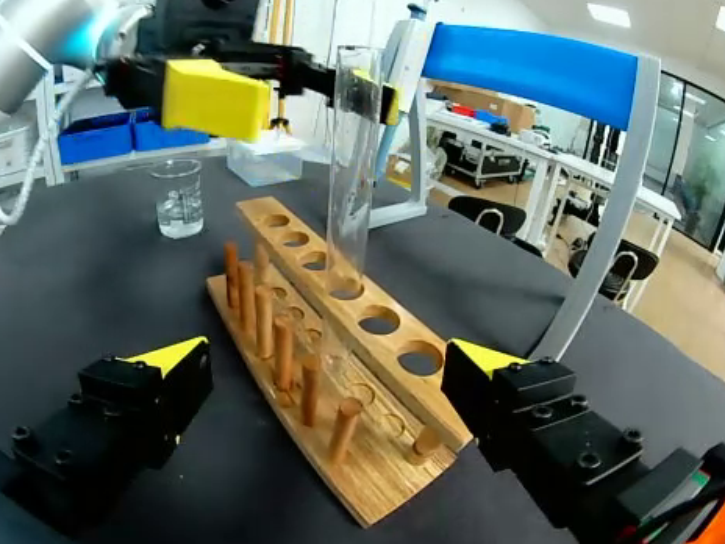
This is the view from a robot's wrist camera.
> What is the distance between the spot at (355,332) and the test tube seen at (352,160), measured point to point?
About 8.0cm.
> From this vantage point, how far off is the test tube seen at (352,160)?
I'd estimate 13.7cm.
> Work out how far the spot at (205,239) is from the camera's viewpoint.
Maybe 35.8cm.
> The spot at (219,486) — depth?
I'd estimate 14.8cm.
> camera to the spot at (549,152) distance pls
Around 149.6cm.
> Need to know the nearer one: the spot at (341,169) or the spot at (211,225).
That would be the spot at (341,169).
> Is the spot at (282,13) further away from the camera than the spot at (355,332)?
Yep
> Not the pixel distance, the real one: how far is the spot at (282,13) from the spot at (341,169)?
About 231.0cm.
